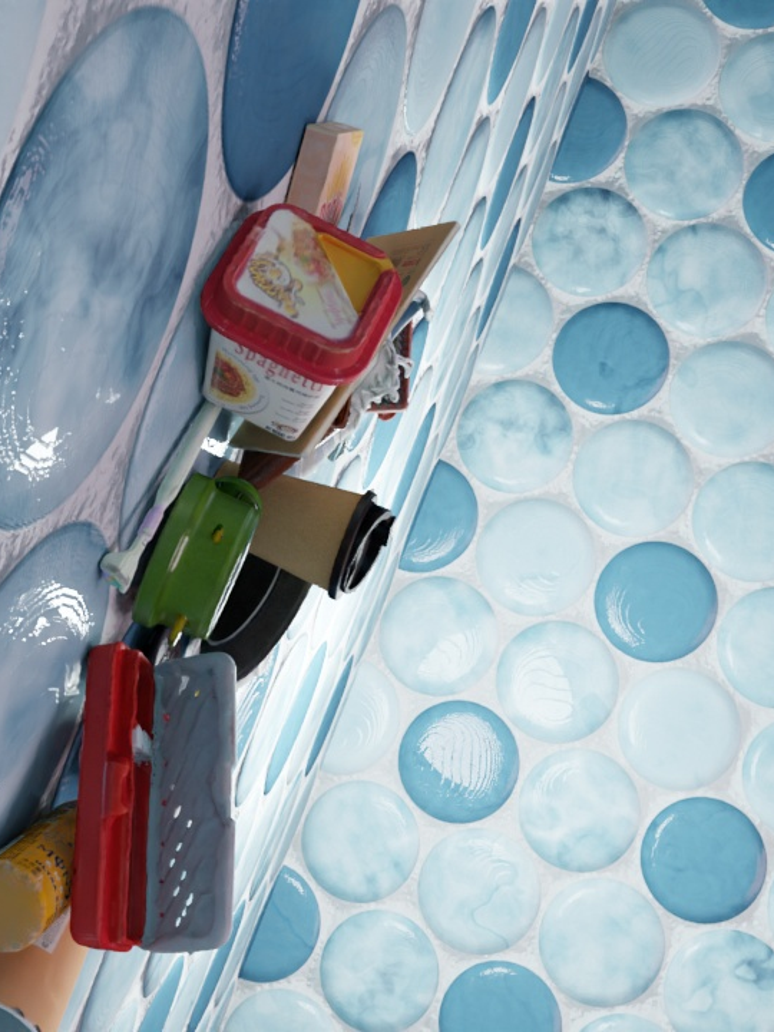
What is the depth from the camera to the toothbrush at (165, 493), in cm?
89.5
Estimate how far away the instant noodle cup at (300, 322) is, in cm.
88.5
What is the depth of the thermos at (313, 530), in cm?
105.9
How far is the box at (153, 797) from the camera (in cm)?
88.0
